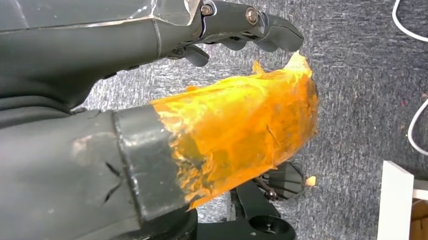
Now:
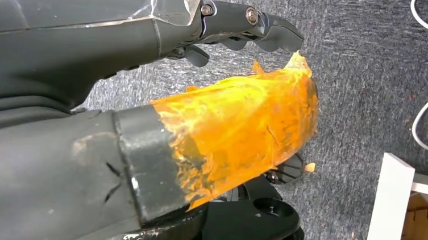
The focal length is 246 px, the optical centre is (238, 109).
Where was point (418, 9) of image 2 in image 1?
[400, 19]
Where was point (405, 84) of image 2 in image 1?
[396, 91]
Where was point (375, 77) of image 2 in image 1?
[367, 86]
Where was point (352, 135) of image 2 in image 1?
[349, 146]
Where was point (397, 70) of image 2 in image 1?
[387, 77]
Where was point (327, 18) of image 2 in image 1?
[313, 33]
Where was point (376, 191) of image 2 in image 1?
[380, 201]
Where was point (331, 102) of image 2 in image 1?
[325, 114]
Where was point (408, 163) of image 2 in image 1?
[408, 169]
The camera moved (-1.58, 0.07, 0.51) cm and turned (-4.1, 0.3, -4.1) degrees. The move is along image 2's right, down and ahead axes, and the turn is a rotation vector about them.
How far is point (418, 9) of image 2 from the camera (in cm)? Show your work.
In image 1: (400, 19)
Lens distortion: small
With the camera's turn undone = (400, 19) rotated by (4.1, -0.3, 4.1) degrees = (409, 11)
Shift in x = 409 - 418 = -9 px, too small to triangulate
Depth by eye: about 54.5 cm
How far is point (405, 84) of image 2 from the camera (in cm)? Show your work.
In image 1: (396, 91)
Lens distortion: small
With the camera's turn undone = (396, 91) rotated by (4.1, -0.3, 4.1) degrees = (397, 85)
Shift in x = 397 - 405 = -8 px, too small to triangulate
Depth by eye: about 55.4 cm
